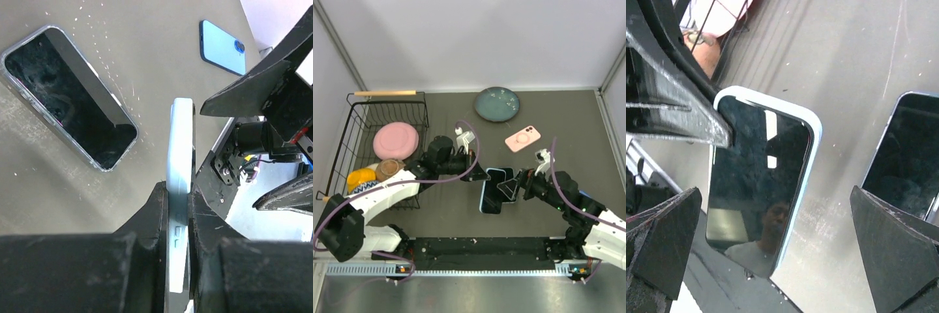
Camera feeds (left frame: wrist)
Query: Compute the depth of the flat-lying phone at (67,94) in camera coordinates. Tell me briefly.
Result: Its depth is about 10.4 in.
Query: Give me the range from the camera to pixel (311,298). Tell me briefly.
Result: Maybe 1.1 in.
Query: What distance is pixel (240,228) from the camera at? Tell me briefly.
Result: That's 19.9 in.
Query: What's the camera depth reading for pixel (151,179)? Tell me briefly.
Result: Roughly 13.8 in.
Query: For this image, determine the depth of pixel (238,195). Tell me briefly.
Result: I'd estimate 19.8 in.
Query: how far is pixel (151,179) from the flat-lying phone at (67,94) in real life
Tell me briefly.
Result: About 6.0 in apart.
